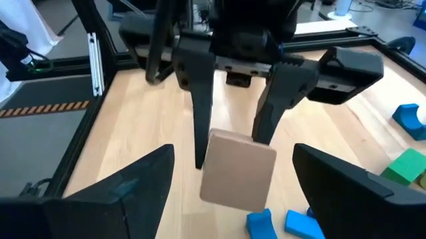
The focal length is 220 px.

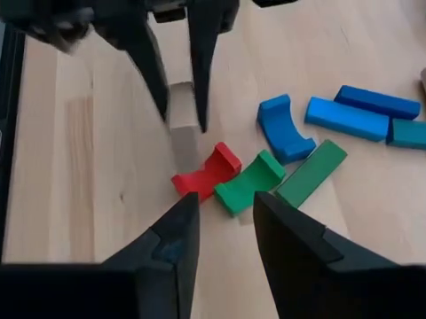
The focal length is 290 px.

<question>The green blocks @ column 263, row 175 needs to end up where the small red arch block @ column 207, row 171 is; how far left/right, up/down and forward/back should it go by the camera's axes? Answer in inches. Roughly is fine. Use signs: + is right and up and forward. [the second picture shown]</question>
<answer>[-2, 0, 0]</answer>
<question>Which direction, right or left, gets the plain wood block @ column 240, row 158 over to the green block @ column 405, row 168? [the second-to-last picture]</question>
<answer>right</answer>
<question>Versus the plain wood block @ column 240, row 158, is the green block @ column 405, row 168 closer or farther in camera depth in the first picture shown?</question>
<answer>farther</answer>
